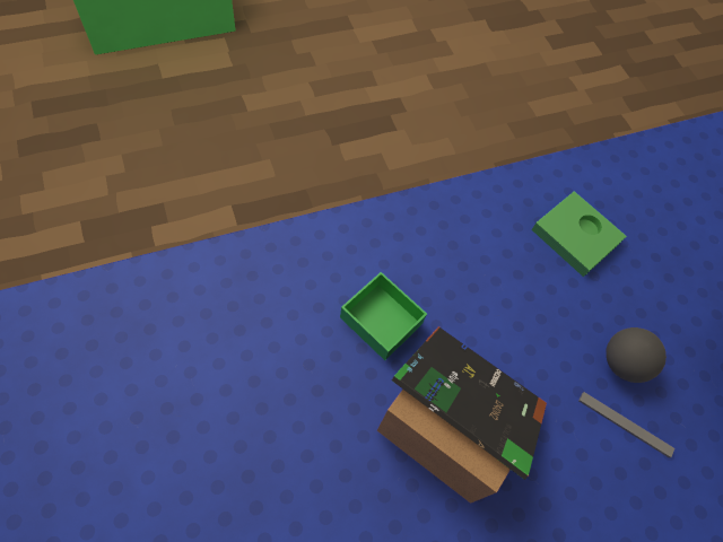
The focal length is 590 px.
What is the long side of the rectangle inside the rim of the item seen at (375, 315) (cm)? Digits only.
6.3
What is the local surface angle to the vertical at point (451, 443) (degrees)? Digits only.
90
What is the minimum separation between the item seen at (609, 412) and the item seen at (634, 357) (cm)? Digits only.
3.2
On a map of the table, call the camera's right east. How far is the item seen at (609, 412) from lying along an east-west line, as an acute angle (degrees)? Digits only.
33
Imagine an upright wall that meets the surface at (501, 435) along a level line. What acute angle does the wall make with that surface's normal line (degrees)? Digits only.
42
